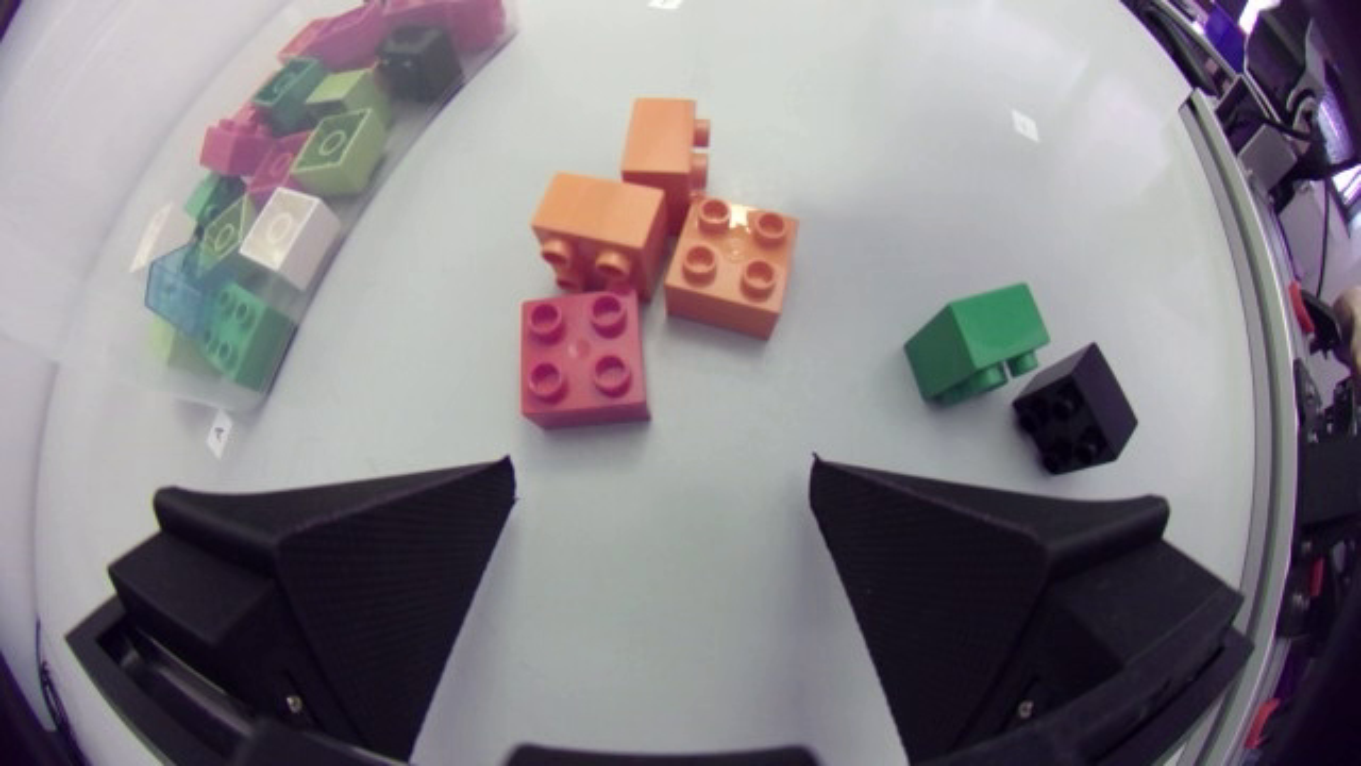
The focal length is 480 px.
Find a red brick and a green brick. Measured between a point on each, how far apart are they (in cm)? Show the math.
Red brick: at (583, 356), depth: about 12.0 cm
Green brick: at (977, 347), depth: about 10.2 cm
Difference in the image plane: about 9.8 cm
Depth difference = 12.0 - 10.2 = 1.8 cm
Straight-line distance = sqrt(difference in the image plane^2 + depth difference^2) = sqrt(9.8^2 + 1.8^2) = 10.0 cm
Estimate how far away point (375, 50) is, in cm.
12.7
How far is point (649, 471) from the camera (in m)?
0.128
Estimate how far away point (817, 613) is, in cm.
11.1
